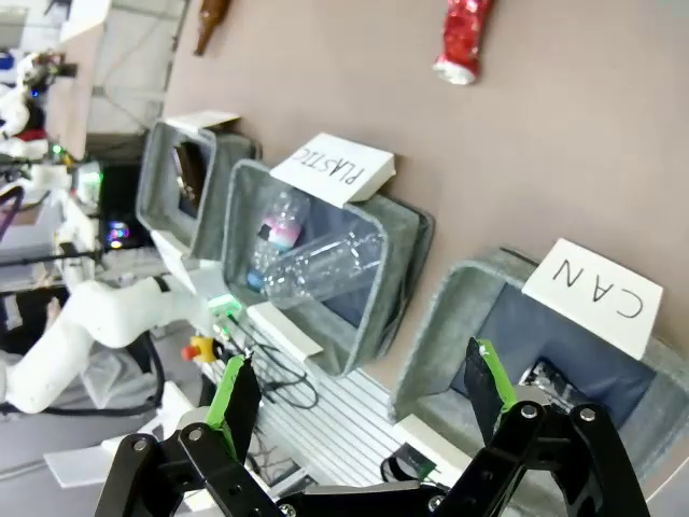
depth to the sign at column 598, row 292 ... 10.9 inches
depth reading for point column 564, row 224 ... 13.2 inches
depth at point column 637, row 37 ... 9.1 inches
